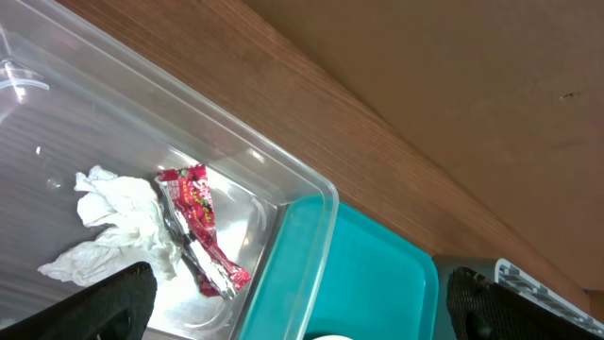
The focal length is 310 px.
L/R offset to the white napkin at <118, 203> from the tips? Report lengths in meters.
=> Left by 0.162 meters
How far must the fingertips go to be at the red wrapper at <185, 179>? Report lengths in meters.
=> Approximately 0.230 meters
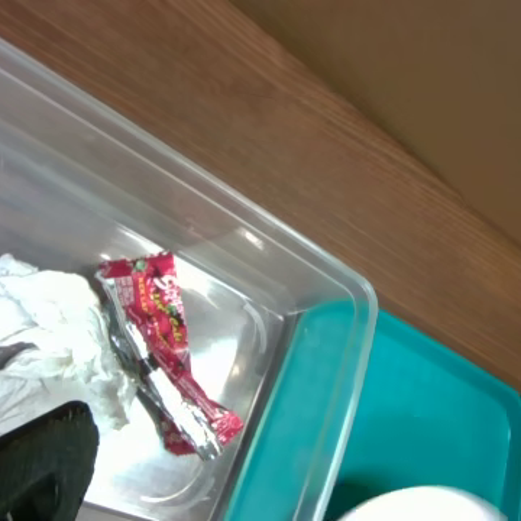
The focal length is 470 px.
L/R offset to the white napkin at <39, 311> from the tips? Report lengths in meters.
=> Left by 0.162 meters
